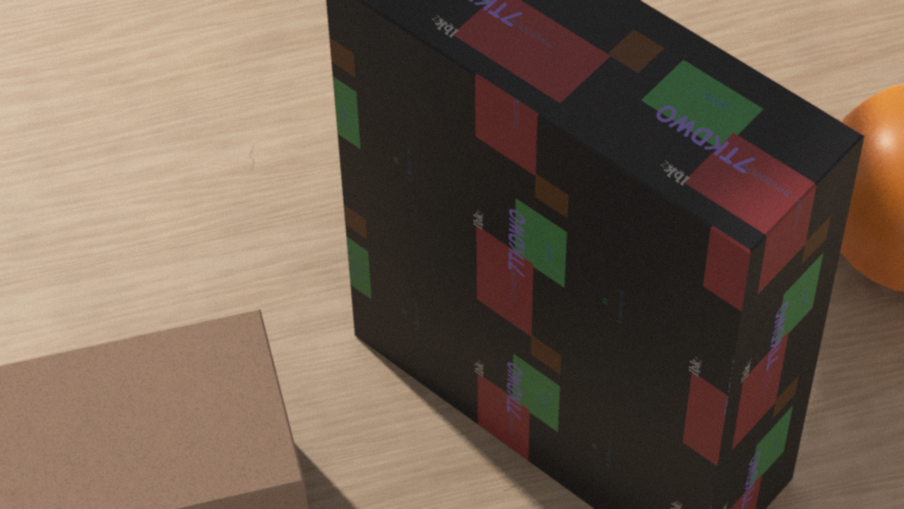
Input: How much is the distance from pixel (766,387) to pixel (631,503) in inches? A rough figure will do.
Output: 4 inches
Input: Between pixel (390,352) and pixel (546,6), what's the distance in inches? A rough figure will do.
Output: 8 inches
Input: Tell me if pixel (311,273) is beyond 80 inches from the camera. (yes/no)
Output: no
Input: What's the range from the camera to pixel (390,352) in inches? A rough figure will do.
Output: 35 inches
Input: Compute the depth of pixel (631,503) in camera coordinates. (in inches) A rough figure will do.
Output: 32 inches
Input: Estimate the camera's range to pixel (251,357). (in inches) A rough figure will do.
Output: 31 inches
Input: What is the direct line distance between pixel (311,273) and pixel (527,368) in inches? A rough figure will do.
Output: 5 inches
